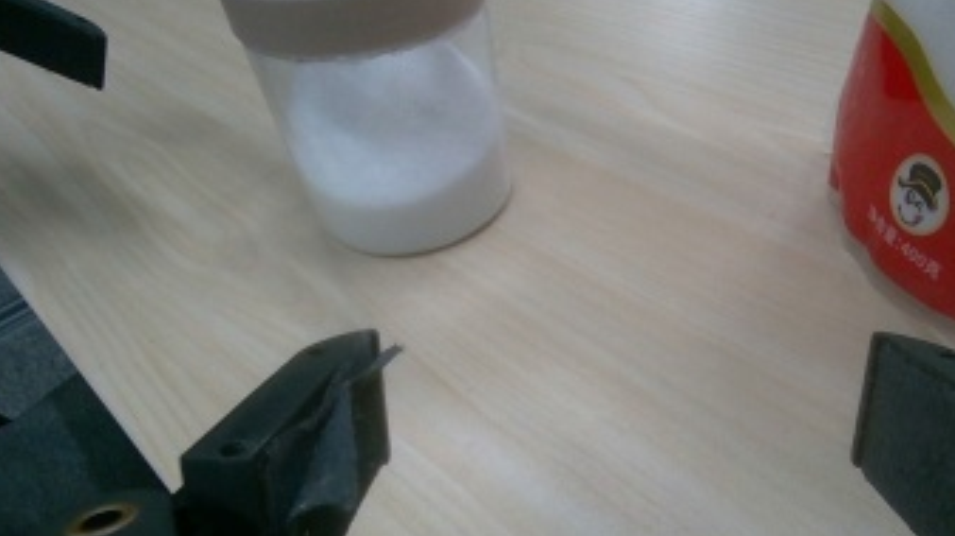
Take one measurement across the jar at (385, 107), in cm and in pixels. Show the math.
Physical span ≈ 7.2 cm
Opposite edges: (279, 121), (496, 94)
Span in pixels = sqrt((496 - 279)^2 + (121 - 94)^2) = 219 px
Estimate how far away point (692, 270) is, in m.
0.21
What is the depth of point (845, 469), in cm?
16.1
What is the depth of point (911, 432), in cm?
8.4
